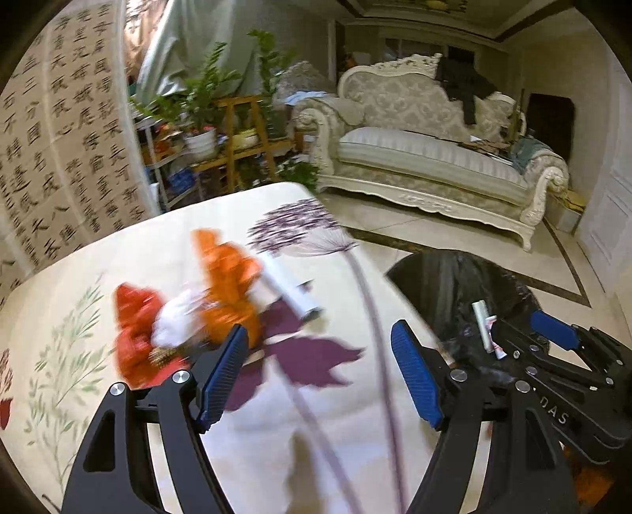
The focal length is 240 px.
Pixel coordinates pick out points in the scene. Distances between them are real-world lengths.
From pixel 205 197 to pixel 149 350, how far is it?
1465mm

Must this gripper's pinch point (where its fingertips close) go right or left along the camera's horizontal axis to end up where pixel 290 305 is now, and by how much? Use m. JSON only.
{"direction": "left", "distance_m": 0.024}

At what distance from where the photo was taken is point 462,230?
1371mm

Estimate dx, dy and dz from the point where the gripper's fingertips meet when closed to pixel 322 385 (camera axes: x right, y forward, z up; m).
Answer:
(0.003, 0.015, -0.044)

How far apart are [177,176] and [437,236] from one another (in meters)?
1.564

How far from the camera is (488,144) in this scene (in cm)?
117.9

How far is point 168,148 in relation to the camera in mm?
1020

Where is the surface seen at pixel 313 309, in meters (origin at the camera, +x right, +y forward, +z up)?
(-0.004, 0.178, -0.033)

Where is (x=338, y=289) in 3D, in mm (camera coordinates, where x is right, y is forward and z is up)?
(17, 209, -20)

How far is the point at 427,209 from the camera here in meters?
1.411

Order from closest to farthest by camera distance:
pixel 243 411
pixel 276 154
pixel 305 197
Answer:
pixel 243 411 → pixel 305 197 → pixel 276 154

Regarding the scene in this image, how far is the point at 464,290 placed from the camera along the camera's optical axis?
13.94 inches

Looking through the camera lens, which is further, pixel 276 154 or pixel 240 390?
pixel 276 154

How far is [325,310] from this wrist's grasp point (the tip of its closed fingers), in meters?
0.063

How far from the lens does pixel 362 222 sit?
1.450 metres

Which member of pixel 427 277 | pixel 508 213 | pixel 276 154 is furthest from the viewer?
pixel 276 154

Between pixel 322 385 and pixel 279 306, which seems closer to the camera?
pixel 322 385

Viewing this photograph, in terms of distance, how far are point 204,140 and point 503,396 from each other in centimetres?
122.3

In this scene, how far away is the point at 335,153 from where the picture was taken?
143.7cm

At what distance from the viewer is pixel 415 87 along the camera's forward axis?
143.7cm

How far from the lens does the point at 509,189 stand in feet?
3.462

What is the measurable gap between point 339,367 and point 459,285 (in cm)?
30.3

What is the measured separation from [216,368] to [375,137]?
1523 millimetres

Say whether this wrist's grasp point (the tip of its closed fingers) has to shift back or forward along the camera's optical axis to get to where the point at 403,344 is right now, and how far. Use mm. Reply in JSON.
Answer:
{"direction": "back", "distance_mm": 31}

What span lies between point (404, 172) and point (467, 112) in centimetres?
87.9

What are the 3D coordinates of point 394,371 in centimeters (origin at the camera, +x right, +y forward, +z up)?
(5.2, 15.0, -7.3)

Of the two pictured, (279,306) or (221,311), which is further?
(279,306)
